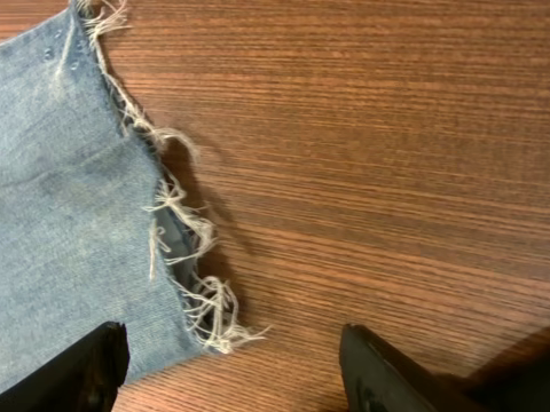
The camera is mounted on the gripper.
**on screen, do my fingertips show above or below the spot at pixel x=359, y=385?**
The fingertips appear above the spot at pixel x=359, y=385 in the photo.

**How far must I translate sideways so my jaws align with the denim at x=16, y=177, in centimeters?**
The left/right displacement of the denim at x=16, y=177 relative to the tool tip is 12.0cm left.

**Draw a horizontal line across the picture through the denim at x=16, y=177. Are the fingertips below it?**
Yes.

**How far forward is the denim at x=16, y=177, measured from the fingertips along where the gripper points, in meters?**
Moving straight along its axis, the tool tip reaches the level of the denim at x=16, y=177 after 0.118m.

